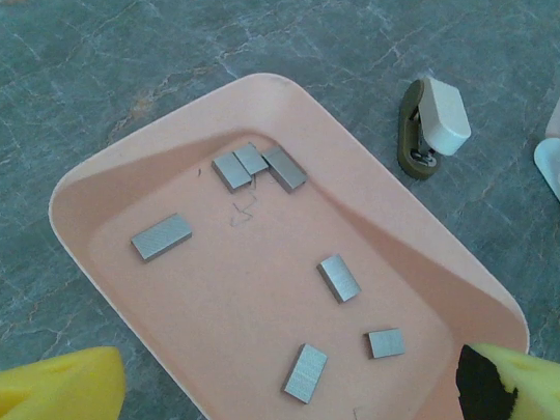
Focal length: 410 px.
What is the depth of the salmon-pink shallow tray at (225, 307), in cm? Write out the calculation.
Actual size ≈ 13.4 cm
Edges: (184, 390), (411, 195)
Apparent size = √((411 − 184)² + (390 − 195)²) = 299 px
Distance = focal length × actual size / apparent size = 410 × 13.4 / 299 = 18.4 cm
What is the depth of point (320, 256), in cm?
21.5
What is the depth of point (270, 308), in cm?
19.5
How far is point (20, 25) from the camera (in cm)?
22.7
